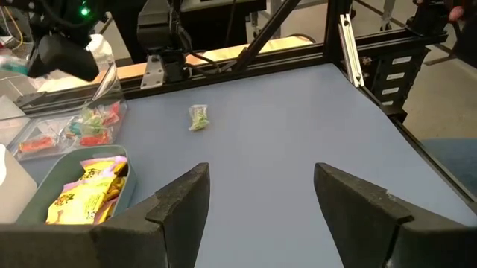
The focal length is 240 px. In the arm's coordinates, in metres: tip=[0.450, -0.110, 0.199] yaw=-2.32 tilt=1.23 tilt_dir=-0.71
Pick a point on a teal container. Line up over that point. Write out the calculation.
Teal container: pixel (67, 171)
Going straight down, the gripper lands: below the image
Error right in the image ≈ -0.278 m
Error up in the image ≈ 0.161 m
Image right, in the arm's axes = (cos(yaw), sin(yaw)) = (cos(-2.32), sin(-2.32)) = (-0.681, -0.732)
Image up, in the arm's axes = (-sin(yaw), cos(yaw)) = (0.732, -0.681)
Move = error right · image right + error up · image up = -0.278 · (-0.681, -0.732) + 0.161 · (0.732, -0.681) = (0.307, 0.094) m
New position = tip + move = (0.450, -0.110) + (0.307, 0.094) = (0.757, -0.016) m
Length of the move = √(0.307² + 0.094²) = 0.321 m
Lined up already (within 0.02 m)? 0.321 ≥ 0.02, so no
